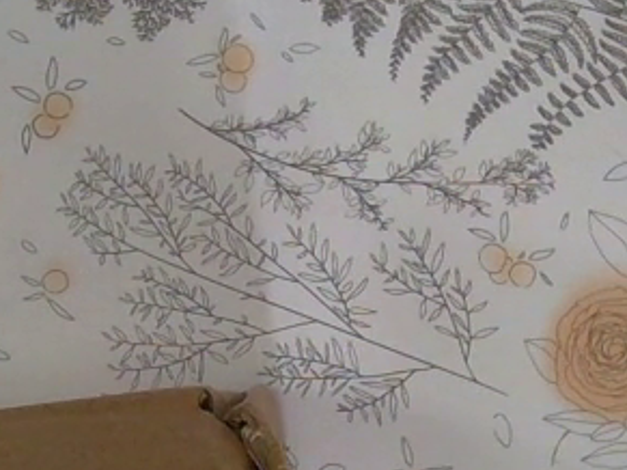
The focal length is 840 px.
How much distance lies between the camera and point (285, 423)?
0.264m

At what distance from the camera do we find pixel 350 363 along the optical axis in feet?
0.882

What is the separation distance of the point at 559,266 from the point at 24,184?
17.5 centimetres

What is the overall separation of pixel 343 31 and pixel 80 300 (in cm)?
12.3

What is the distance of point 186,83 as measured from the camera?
28.2 cm

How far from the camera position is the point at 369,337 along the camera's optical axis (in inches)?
10.65

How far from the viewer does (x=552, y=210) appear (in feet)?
0.920

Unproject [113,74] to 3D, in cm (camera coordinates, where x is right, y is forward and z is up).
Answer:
(-6.7, 28.2, 5.3)

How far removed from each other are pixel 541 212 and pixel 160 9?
5.56 inches

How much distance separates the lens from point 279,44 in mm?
286

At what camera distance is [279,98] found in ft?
0.928

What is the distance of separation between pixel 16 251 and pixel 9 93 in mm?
53

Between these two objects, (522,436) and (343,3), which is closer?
(522,436)

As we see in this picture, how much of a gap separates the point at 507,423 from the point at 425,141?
9.4 centimetres

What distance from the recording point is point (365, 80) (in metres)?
0.285

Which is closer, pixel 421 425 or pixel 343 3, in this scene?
pixel 421 425

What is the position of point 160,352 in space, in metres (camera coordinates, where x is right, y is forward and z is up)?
(-0.049, 0.267, -0.038)

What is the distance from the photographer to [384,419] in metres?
0.266

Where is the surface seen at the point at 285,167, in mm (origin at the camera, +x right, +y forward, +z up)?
(-10, 279, 22)

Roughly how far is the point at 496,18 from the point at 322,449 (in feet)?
0.495
